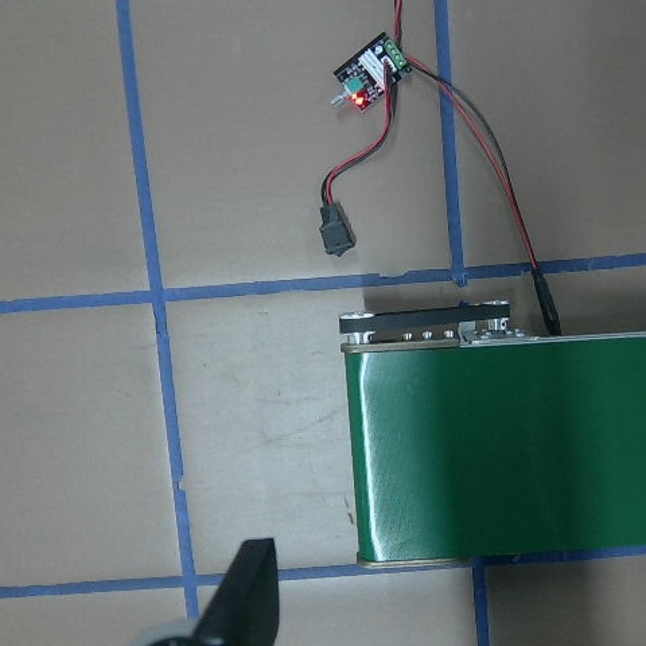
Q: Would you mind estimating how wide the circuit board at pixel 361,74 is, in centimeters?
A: 3.3 centimeters
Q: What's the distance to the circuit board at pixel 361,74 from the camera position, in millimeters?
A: 472 millimeters
